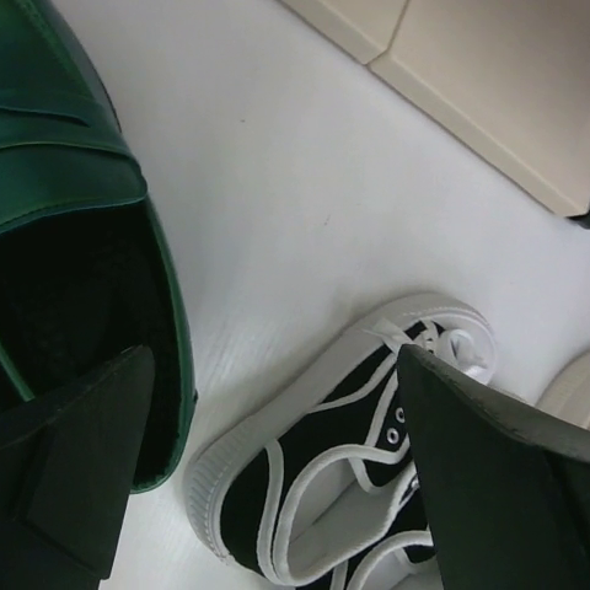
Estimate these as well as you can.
Which side of the dark green shoe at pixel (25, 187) do I nudge, left or right, so it ends up farther from the middle of the image?
Options: right | left
right
Which way should the dark green shoe be pushed to move it toward the middle of the photo, left or right?
Options: right | left
right
If the arm drove the camera straight at either of the dark green shoe or the black-and-white sneaker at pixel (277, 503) at the same speed, which would leave more time to stop before impact?
Options: the black-and-white sneaker | the dark green shoe
the black-and-white sneaker
Were both items moved onto the same ray from the camera without changing their distances, which would be the occluded one, the black-and-white sneaker or the dark green shoe?
Options: the dark green shoe | the black-and-white sneaker
the black-and-white sneaker
